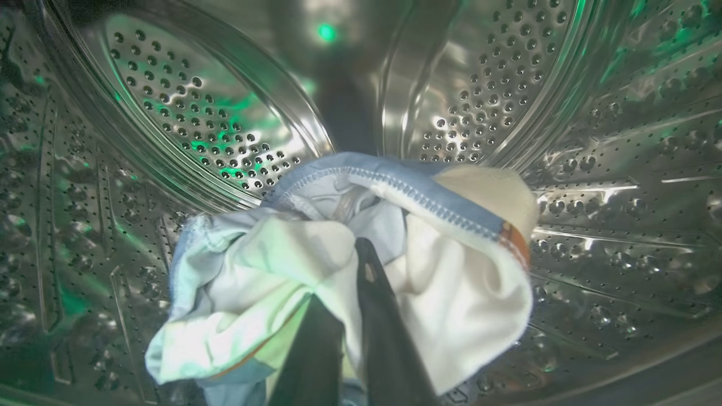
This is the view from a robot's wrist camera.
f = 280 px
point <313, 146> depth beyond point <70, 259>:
11 centimeters
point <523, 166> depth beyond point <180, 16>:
5 centimeters
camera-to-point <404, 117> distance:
29 centimeters
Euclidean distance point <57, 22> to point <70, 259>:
20 centimeters
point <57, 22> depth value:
21 centimeters
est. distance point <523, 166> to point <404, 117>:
13 centimeters
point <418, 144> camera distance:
31 centimeters
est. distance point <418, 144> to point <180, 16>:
25 centimeters
